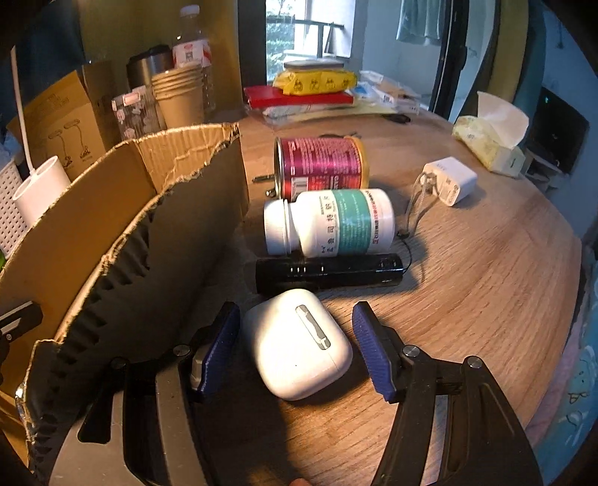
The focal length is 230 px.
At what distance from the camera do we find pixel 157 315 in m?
0.091

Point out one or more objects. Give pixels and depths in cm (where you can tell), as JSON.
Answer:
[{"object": "box", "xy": [112, 232], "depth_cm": 15.6}, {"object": "white charger", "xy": [449, 180], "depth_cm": 18.1}, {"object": "black flashlight", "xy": [329, 273], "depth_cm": 12.6}, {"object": "tissue pack", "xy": [493, 138]}, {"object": "red can", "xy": [321, 165], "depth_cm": 14.4}, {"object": "white pill bottle", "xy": [329, 221], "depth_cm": 12.5}]

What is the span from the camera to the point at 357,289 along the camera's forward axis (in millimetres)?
138

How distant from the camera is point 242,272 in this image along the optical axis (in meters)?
0.146

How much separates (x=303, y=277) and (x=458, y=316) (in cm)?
10.9

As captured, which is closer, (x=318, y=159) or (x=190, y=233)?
(x=190, y=233)

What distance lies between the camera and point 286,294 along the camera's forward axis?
0.363 feet

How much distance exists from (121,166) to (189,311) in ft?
0.472

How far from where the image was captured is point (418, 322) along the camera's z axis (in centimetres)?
12.2

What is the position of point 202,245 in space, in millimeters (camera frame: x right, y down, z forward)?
(-52, 0, 121)

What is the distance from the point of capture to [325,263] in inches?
5.11

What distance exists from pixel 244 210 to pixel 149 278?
0.324 feet

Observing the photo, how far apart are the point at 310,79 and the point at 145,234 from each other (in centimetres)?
35.5

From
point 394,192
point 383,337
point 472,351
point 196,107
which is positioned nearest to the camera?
point 383,337

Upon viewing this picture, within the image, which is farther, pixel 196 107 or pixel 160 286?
pixel 196 107

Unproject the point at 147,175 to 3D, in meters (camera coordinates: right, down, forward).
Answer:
(-0.142, -0.066, 0.181)

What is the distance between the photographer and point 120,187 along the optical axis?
0.157m

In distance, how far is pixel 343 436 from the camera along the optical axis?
0.268 feet
